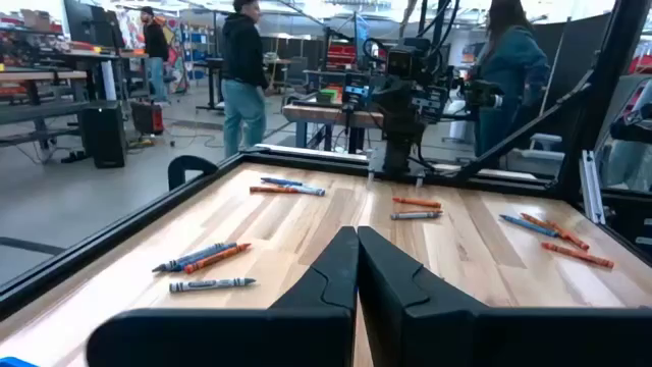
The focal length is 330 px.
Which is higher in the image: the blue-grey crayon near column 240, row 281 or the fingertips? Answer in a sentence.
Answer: The fingertips are higher in the image.
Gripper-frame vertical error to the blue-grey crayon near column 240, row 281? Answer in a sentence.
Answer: In gripper coordinates, the vertical correction needed to align with the blue-grey crayon near column 240, row 281 is 176 millimetres down.
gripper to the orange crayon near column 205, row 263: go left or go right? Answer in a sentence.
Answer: In the photo, the orange crayon near column 205, row 263 is found to the left of the gripper.
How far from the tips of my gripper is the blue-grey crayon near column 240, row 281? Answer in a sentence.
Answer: The straight-line distance between the gripper tips and the blue-grey crayon near column 240, row 281 is 303 millimetres.
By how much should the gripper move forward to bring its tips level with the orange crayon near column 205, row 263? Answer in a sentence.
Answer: The approach-axis offset between the TCP and the orange crayon near column 205, row 263 is 253 millimetres.
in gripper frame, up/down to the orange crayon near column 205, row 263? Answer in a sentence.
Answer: The gripper's vertical error to the orange crayon near column 205, row 263, expressed in its own frame, is 173 millimetres down.
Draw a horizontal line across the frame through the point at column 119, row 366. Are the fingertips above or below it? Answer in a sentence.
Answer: The fingertips appear above the point at column 119, row 366 in the frame.
